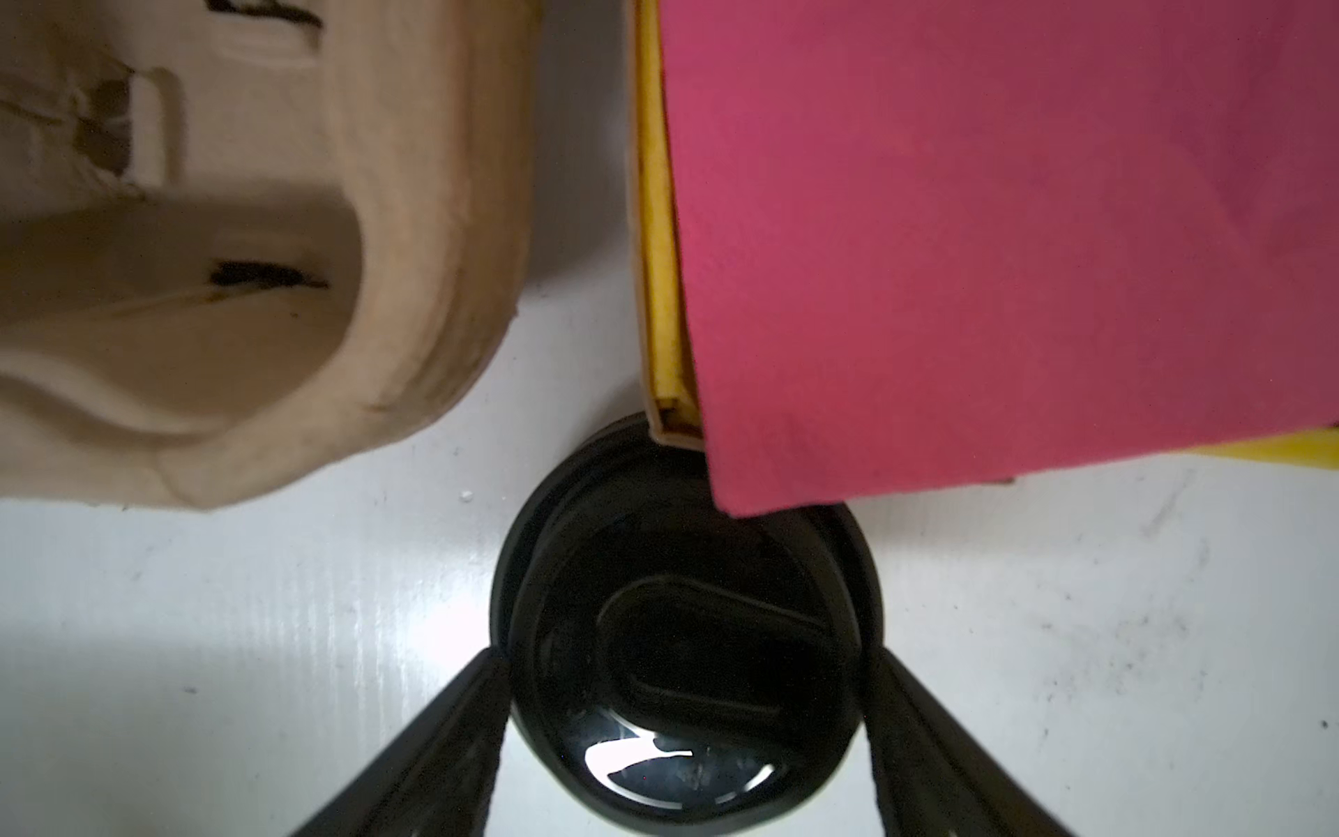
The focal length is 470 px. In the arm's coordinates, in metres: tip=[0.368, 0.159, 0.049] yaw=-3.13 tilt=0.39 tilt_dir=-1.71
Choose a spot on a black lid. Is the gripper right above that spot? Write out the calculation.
Black lid: at (681, 609)
Spot straight below the gripper: (680, 672)
Gap right in the picture ≈ 0.000 m
Gap up in the picture ≈ 0.012 m
Picture right, in the arm's axes = (cos(yaw), sin(yaw)) = (cos(-3.13), sin(-3.13)) = (-1.000, -0.012)
Picture up, in the arm's axes = (-sin(yaw), cos(yaw)) = (0.012, -1.000)
Move = gap right × picture right + gap up × picture up = 0.000 × (-1.000, -0.012) + 0.012 × (0.012, -1.000) = (0.000, -0.012) m
Goal = tip + move = (0.368, 0.159) + (0.000, -0.012) = (0.368, 0.147) m
Length of the move = √(0.000² + (-0.012)²) = 0.012 m
Lined up (within 0.02 m)? 0.012 < 0.02, so yes
